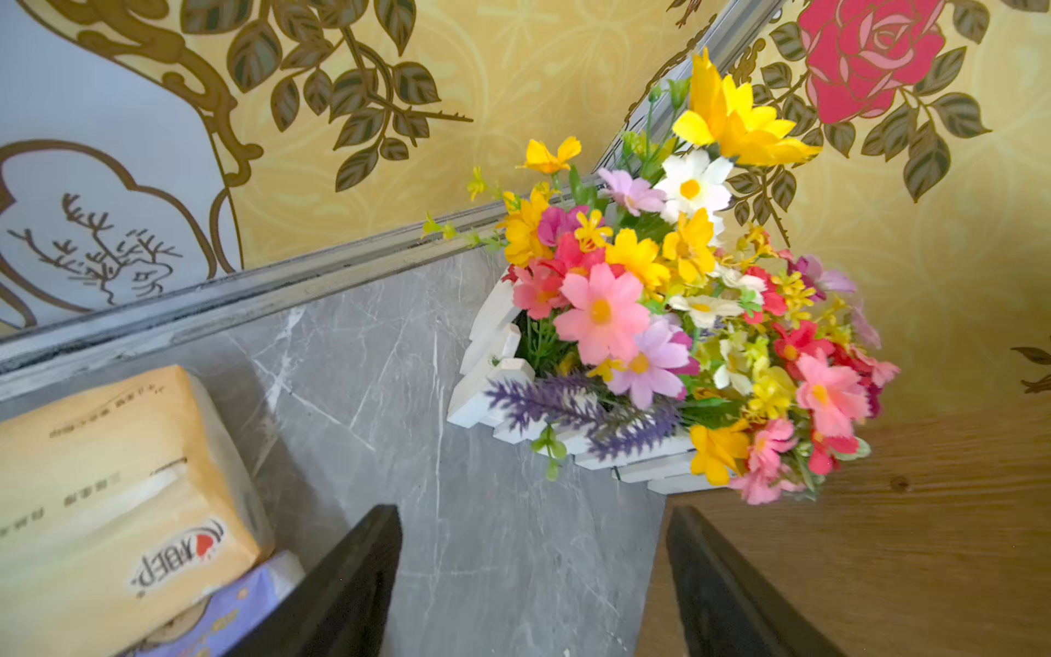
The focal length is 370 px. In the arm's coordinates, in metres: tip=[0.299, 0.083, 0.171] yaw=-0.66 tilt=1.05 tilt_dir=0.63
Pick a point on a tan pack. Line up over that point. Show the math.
Tan pack: at (133, 518)
Spot straight below the gripper: (413, 538)
Offset right in the image ~ -0.117 m
Offset up in the image ~ 0.005 m
Image right, in the arm's axes = (cos(yaw), sin(yaw)) = (cos(-0.66), sin(-0.66)) = (0.790, -0.613)
Image up, in the arm's axes = (-sin(yaw), cos(yaw)) = (0.613, 0.790)
Move = offset right * image right + offset up * image up = -0.117 * (0.790, -0.613) + 0.005 * (0.613, 0.790) = (-0.089, 0.076) m
New position = tip + move = (0.299, 0.083) + (-0.089, 0.076) = (0.210, 0.159) m
Distance to move = sqrt((-0.089)**2 + 0.076**2) = 0.117 m
Lined up before moving (within 0.02 m)? 0.117 >= 0.02, so no
